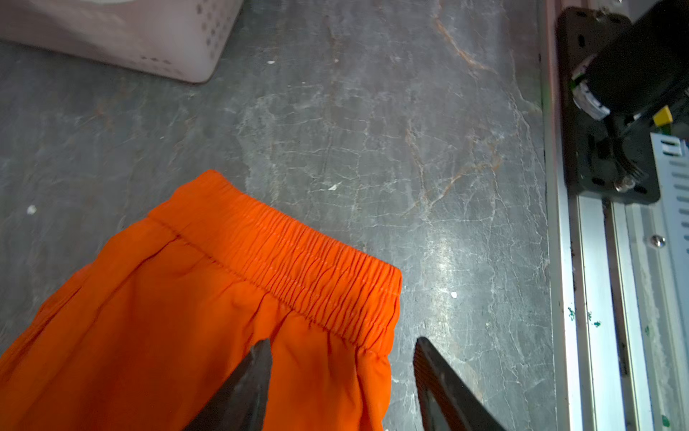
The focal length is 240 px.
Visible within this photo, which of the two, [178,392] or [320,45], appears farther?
[320,45]

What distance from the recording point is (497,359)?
0.179m

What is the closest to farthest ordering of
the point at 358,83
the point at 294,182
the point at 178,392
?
the point at 178,392 < the point at 294,182 < the point at 358,83

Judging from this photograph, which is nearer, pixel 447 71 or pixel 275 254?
pixel 275 254

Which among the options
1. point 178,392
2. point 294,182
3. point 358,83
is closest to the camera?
point 178,392

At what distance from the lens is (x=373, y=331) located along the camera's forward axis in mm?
138

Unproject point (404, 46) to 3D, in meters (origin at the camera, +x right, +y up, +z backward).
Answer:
(0.065, 0.162, -0.253)

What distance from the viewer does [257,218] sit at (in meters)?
0.161

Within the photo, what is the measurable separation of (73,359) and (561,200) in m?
0.362

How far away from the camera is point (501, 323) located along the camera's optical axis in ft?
0.608

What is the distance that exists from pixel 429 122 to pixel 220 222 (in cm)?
19.6

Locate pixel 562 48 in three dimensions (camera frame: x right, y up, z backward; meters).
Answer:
(0.226, 0.158, -0.248)

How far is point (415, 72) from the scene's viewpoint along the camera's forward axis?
244 mm

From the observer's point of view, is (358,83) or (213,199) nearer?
(213,199)

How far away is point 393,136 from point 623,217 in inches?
8.23

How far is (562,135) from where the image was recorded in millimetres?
227

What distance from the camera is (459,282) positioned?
192mm

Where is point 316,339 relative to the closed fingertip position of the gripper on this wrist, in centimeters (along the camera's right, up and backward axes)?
(-1.4, -1.8, -4.7)

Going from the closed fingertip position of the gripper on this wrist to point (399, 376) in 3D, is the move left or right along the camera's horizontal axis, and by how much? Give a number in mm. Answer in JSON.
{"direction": "right", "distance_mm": 42}

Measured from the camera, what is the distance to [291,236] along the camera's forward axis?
15.8 centimetres

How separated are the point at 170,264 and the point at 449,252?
20.0 centimetres

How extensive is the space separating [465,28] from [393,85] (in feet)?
0.360

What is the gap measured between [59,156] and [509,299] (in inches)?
15.41

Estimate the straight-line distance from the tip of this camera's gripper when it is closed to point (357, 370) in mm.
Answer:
54

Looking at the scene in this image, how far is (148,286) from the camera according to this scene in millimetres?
148

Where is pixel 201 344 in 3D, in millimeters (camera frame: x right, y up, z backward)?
(-82, -71, -140)

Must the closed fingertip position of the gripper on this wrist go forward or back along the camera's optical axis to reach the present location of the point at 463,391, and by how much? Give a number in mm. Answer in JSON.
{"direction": "back", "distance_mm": 26}
